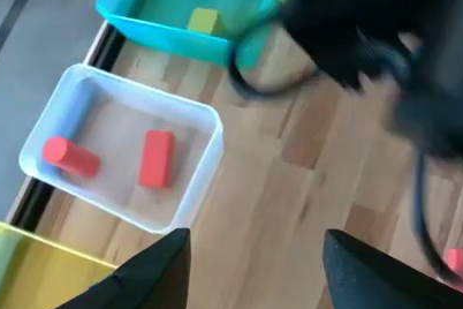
Q: To put the yellow plastic bin seen at (25, 273) at the image centre by turning the camera, should the camera turn right or left?
A: left
Q: If a spotlight crossed the photo starting at the left edge, would it light the orange block seen at (159, 138) after or before lighting the centre?
A: before
Q: If you guide a person facing the camera toward the yellow plastic bin seen at (25, 273) by clock directions, with 12 straight ahead, is it closer to 3 o'clock or 9 o'clock?
A: 3 o'clock
Q: Which side, left or right, should the arm veer to avoid clipping the orange block seen at (159, 138)?
A: right
